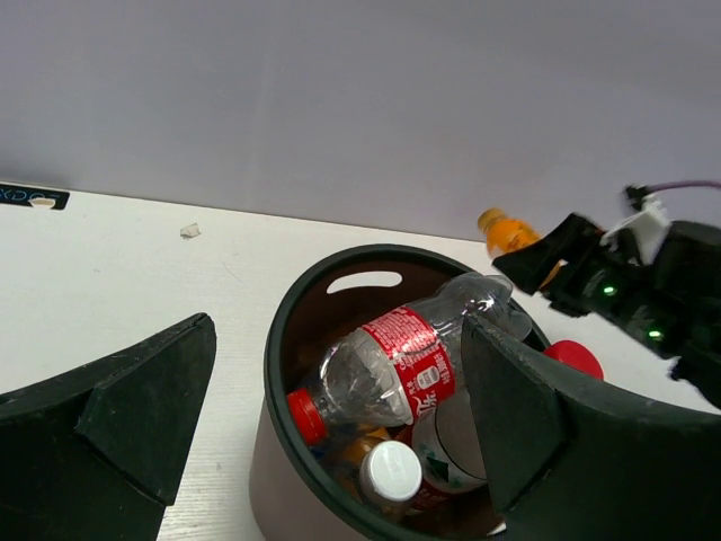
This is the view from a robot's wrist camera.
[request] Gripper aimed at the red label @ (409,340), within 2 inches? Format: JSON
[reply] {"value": false}
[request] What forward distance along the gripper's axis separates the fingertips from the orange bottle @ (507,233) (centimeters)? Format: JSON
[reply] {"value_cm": 30.3}
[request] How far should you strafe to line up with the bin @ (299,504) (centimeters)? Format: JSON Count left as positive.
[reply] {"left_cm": 2.4}
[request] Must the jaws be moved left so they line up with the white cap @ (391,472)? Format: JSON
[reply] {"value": false}
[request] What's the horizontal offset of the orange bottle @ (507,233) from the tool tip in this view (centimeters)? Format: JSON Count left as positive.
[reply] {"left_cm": -19.5}
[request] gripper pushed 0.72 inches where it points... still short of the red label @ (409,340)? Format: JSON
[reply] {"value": true}
